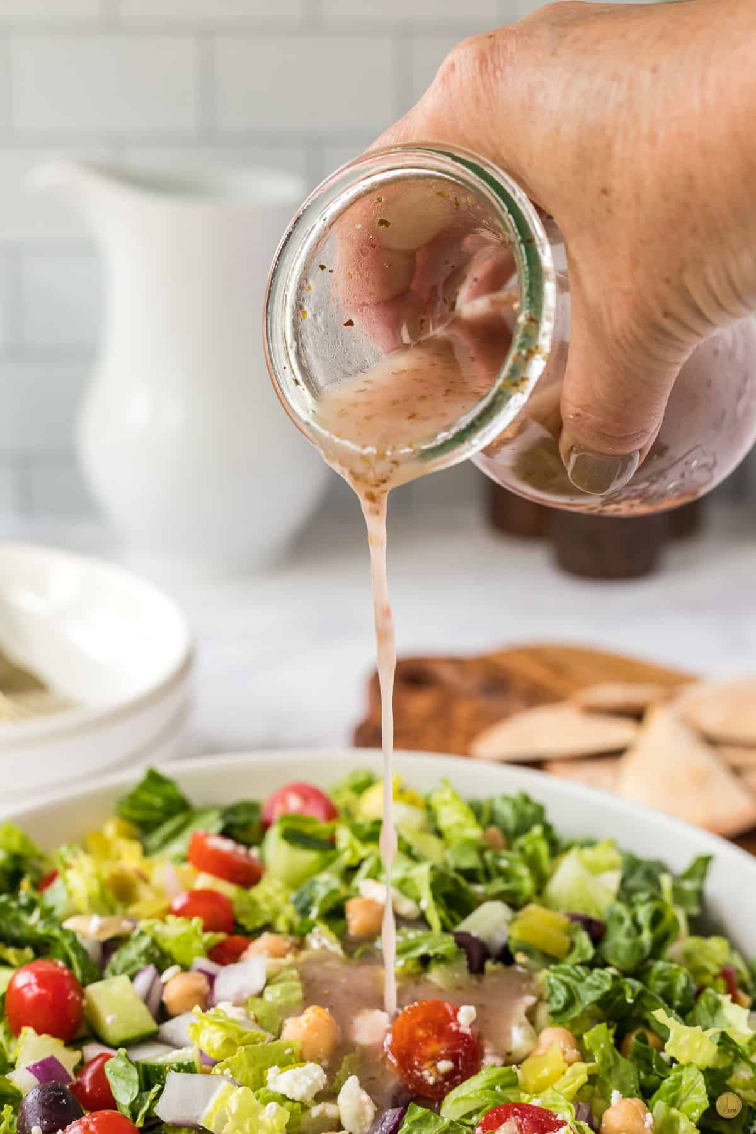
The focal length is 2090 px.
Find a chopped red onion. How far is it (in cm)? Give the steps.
Pixel: (186, 1098)
Opposite edges: (157, 1117), (217, 1075)
Apparent span = √((217 − 157)² + (1117 − 1075)²) = 73 px
Actual span ≈ 1.9 cm
Depth = focal length × actual span / apparent span = 2090 × 1.9 / 73 = 54.4 cm
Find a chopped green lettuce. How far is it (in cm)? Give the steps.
Pixel: (257, 1061)
Opposite edges: (213, 1074), (298, 1049)
Apparent span = √((298 − 213)² + (1074 − 1049)²) = 89 px
Actual span ≈ 2.4 cm
Depth = focal length × actual span / apparent span = 2090 × 2.4 / 89 = 56.4 cm
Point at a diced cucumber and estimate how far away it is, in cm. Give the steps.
Pixel: (118, 1012)
Opposite edges: (90, 985), (144, 1039)
Apparent span = √((144 − 90)² + (1039 − 985)²) = 76 px
Actual span ≈ 2.2 cm
Depth = focal length × actual span / apparent span = 2090 × 2.2 / 76 = 60.5 cm
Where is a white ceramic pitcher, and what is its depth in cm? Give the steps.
Pixel: (188, 365)
Opposite edges: (164, 178), (215, 569)
Apparent span = √((215 − 164)² + (569 − 178)²) = 394 px
Actual span ≈ 19.7 cm
Depth = focal length × actual span / apparent span = 2090 × 19.7 / 394 = 104.5 cm
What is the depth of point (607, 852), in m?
0.67
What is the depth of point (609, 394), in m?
0.52
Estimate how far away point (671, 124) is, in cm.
47.2
